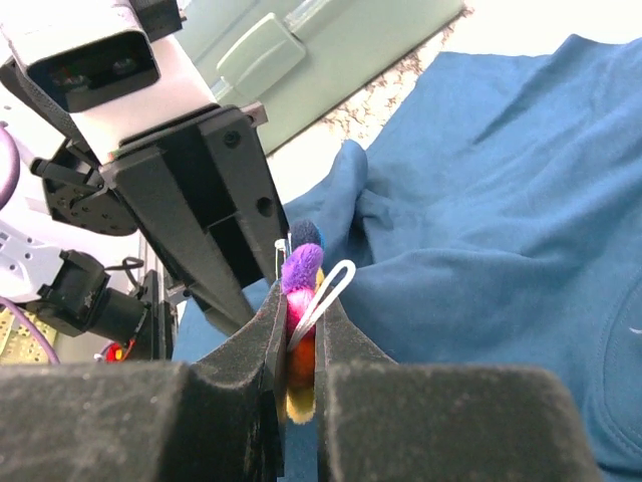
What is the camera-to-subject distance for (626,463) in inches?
6.30

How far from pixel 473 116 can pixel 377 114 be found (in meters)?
0.129

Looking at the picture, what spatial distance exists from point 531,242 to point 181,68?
0.202 meters

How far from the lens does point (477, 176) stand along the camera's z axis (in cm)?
28.6

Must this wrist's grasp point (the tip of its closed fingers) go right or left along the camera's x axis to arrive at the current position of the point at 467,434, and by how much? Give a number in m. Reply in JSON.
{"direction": "right", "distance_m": 0.017}

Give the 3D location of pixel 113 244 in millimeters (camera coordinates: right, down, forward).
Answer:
(-419, 1, 777)

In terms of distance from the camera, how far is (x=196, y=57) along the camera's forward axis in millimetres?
437

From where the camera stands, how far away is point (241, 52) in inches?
16.25

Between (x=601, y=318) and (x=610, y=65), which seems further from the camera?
(x=610, y=65)

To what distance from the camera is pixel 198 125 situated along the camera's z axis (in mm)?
168

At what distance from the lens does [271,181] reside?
183 millimetres

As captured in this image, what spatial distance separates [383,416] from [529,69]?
35.1 cm

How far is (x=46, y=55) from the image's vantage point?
0.410ft

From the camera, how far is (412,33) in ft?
1.388

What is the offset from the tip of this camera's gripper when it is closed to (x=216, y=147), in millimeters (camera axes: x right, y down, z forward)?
(-41, -61, 19)

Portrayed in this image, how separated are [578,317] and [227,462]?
19.8 centimetres

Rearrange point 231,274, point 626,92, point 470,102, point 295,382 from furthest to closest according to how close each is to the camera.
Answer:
point 470,102 → point 626,92 → point 231,274 → point 295,382

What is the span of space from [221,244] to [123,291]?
1.716 ft

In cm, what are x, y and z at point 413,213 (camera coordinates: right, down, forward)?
(7.0, -2.4, 30.8)

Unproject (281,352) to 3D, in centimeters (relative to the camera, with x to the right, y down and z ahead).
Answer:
(-1.0, 2.6, 9.4)

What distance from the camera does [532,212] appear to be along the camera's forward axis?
0.243 metres

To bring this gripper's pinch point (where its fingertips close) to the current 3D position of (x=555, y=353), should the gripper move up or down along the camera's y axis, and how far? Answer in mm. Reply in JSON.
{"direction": "down", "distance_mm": 35}

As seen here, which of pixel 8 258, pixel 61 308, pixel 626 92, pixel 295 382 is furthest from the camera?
pixel 61 308

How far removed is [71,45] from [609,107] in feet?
0.946

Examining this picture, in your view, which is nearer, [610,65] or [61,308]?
[610,65]

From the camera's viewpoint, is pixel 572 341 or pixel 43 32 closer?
pixel 43 32

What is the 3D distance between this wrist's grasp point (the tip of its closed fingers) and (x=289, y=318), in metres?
0.034
